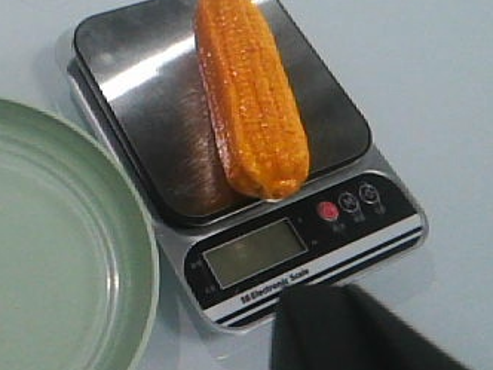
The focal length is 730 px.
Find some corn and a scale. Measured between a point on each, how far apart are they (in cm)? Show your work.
Corn: at (253, 107), depth ≈ 35.9 cm
Scale: at (233, 248), depth ≈ 37.6 cm
Gap across the image ≈ 7.2 cm
Depth gap = 37.6 - 35.9 = 1.7 cm
Total distance = √(gap across the image² + depth gap²) = √(7.2² + 1.7²) = 7.4 cm
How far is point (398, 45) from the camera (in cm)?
50.5
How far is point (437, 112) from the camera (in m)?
0.478
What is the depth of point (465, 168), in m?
0.458
